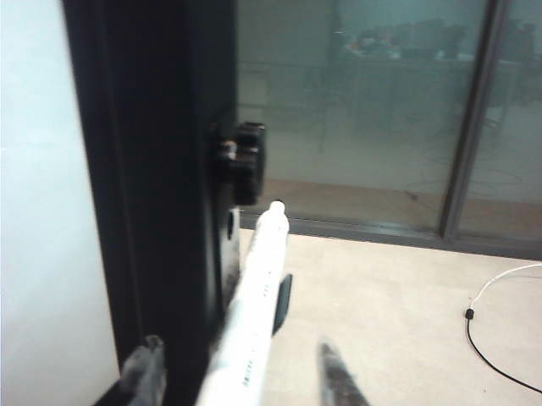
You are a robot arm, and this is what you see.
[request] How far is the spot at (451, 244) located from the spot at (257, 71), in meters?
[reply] 1.21
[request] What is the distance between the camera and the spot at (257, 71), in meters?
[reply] 1.61
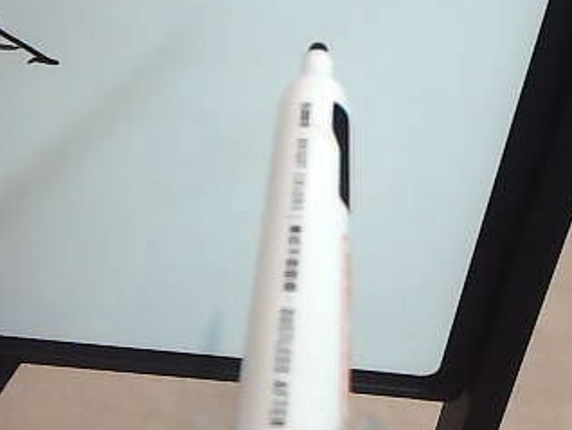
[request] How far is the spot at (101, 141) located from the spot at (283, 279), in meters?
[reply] 0.27
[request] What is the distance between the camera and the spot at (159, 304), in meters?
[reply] 0.42
